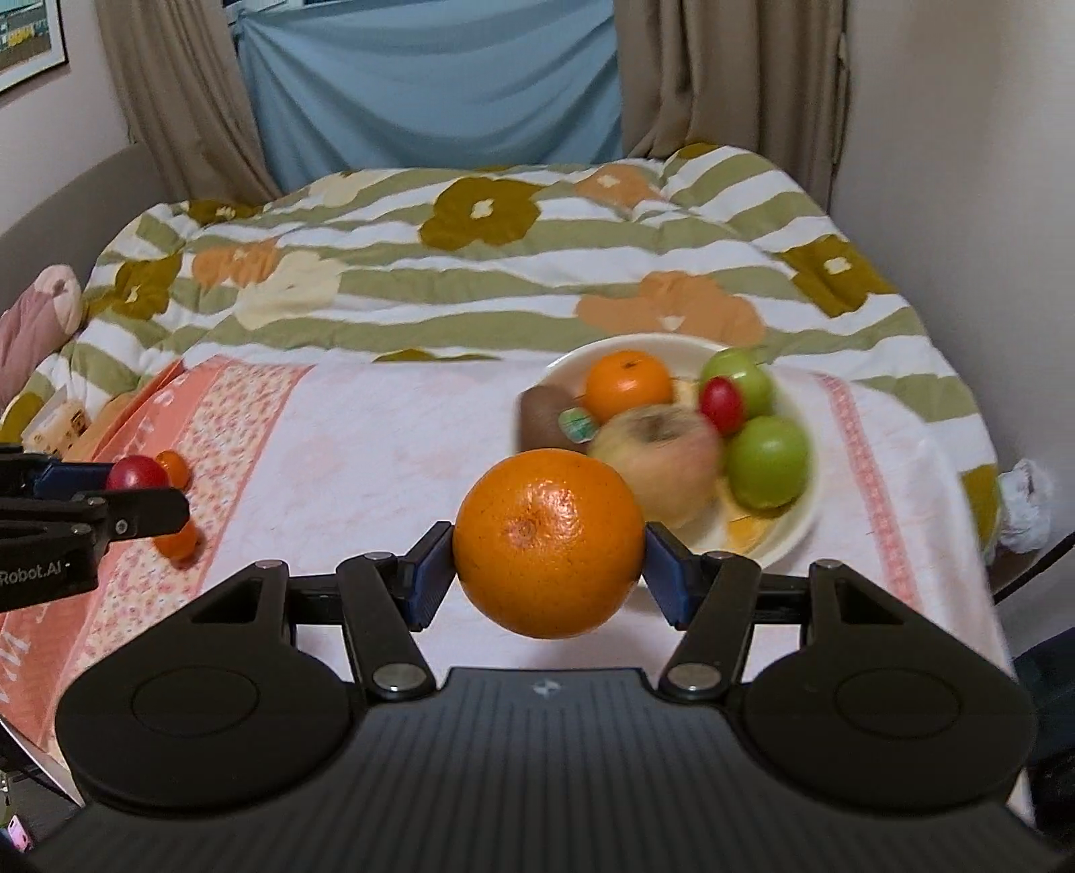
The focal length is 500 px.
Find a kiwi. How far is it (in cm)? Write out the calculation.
Pixel: (554, 420)
Opposite edges: (517, 417), (592, 419)
Span in pixels = sqrt((592 - 517)^2 + (419 - 417)^2) = 75 px
Physical span: about 4.5 cm
Distance = focal length * physical span / span in pixels = 500 * 4.5 / 75 = 30.0 cm
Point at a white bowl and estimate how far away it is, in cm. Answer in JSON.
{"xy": [684, 356], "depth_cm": 36.0}
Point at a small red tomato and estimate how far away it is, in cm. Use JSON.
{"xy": [718, 401], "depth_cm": 27.8}
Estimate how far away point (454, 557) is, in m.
0.13
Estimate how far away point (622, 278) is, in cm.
79.5
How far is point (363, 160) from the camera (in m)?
1.38
